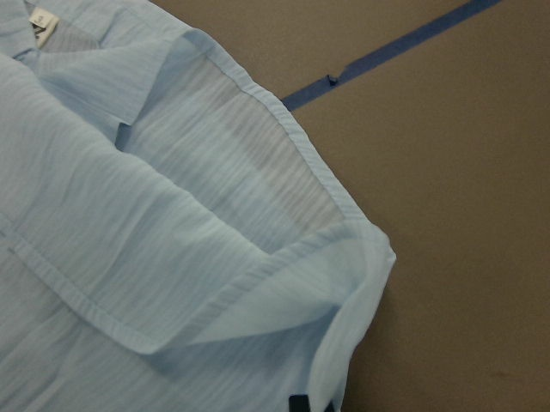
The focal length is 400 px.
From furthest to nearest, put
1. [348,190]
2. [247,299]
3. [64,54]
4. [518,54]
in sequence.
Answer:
[64,54] > [518,54] > [348,190] > [247,299]

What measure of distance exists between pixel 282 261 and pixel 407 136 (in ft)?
0.32

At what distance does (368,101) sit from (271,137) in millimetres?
58

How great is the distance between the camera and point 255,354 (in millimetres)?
173

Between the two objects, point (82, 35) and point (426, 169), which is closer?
point (426, 169)

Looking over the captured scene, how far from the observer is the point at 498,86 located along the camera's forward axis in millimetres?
216

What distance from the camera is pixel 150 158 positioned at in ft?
0.70

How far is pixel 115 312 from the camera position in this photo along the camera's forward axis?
0.18 meters

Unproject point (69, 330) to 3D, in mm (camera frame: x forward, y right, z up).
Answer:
(183, -95, -58)

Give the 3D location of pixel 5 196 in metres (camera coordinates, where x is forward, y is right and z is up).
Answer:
(0.207, -0.141, 0.004)

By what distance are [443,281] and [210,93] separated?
156mm

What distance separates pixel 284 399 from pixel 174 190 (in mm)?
108

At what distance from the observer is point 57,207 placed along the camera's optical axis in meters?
0.20

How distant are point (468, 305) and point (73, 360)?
179 mm

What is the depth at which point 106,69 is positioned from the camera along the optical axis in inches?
9.01

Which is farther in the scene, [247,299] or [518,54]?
[518,54]

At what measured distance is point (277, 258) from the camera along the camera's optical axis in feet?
0.59

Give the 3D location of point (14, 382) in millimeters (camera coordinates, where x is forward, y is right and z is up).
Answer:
(175, -116, -79)

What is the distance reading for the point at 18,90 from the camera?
0.21 m

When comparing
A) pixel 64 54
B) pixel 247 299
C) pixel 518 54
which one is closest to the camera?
pixel 247 299

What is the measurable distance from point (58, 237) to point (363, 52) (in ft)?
0.64

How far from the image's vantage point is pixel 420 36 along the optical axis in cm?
23.2
